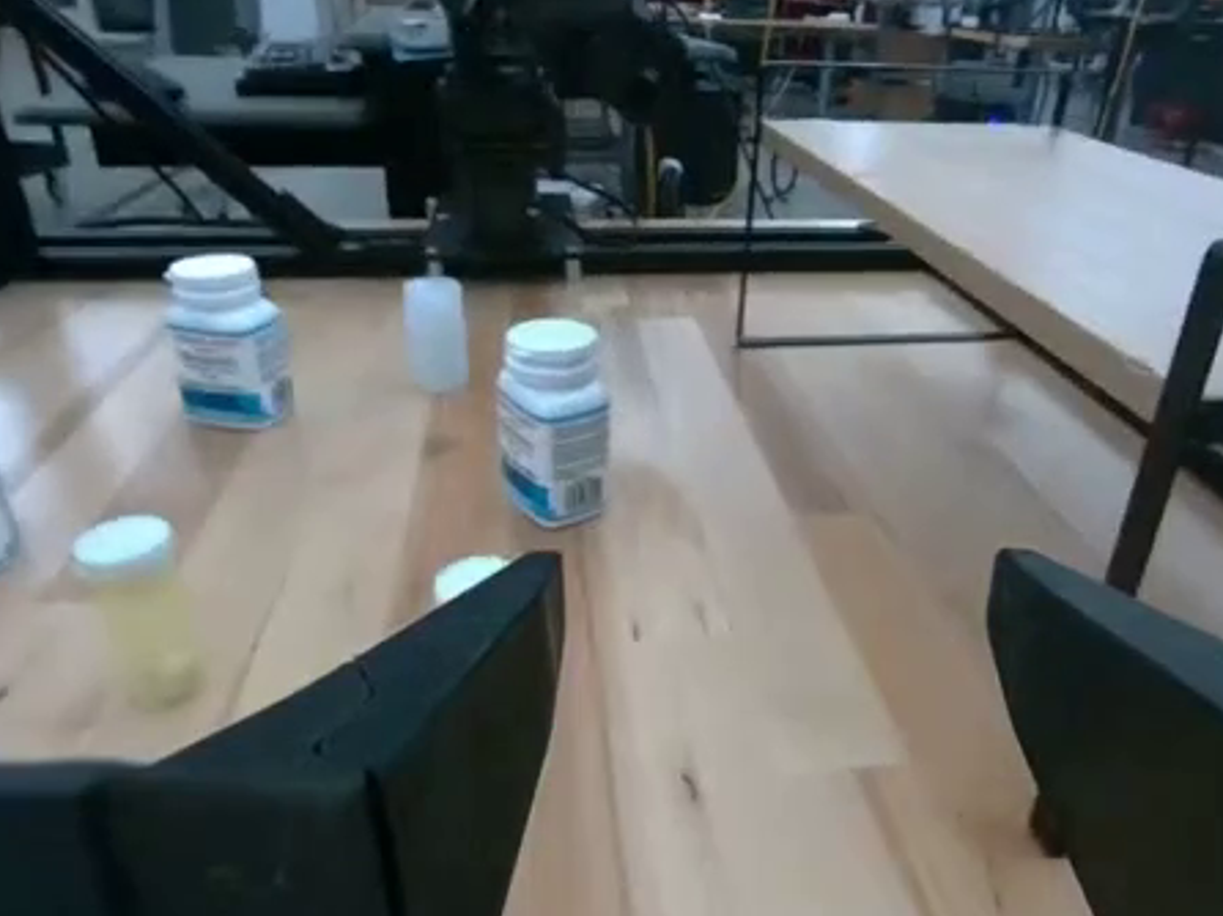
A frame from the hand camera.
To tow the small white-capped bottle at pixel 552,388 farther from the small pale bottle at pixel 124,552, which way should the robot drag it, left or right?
right
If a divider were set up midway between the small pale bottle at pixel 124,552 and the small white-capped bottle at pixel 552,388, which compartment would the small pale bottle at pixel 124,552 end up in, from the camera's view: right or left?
left
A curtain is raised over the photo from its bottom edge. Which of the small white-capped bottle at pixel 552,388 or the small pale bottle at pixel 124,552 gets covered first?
the small pale bottle
